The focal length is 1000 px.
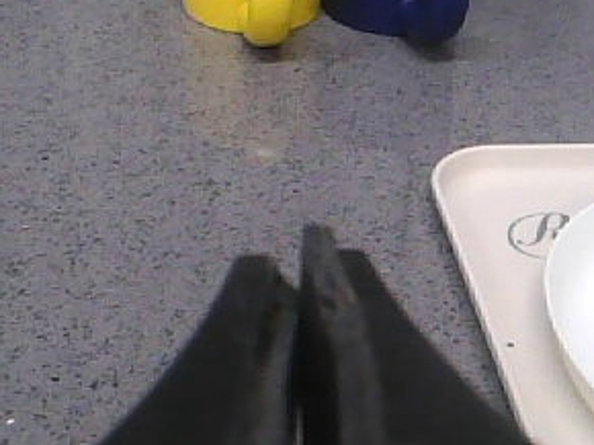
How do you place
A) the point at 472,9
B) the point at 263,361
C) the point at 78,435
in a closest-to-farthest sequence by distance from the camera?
the point at 263,361 < the point at 78,435 < the point at 472,9

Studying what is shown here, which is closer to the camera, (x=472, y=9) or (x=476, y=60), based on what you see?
(x=476, y=60)

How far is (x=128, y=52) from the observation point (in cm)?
56.6

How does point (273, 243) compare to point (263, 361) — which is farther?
point (273, 243)

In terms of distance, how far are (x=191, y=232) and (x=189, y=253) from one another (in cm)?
1.4

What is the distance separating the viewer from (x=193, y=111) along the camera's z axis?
0.510 meters

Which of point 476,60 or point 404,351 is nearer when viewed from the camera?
point 404,351

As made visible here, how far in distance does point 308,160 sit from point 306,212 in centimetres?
4.3

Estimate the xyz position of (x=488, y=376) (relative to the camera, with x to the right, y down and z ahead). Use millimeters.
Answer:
(67, 53, 363)

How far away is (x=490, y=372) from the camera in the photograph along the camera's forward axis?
1.193 ft

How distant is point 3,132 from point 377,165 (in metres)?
0.182

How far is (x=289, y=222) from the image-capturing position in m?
0.432

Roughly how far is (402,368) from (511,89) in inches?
18.58

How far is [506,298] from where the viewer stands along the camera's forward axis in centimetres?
39.5

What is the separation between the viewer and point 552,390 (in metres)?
0.357

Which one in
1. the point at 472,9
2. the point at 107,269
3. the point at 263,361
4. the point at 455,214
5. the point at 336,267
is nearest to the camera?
the point at 263,361

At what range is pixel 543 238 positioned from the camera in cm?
42.7

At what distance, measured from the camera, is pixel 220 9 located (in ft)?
1.923

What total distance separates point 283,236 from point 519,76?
204 mm

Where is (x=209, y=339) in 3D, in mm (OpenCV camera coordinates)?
(-8, 11, 99)

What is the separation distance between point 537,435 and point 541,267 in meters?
0.094

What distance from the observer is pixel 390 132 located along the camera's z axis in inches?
19.66

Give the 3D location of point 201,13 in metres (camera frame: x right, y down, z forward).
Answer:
(-0.058, -0.126, 0.599)
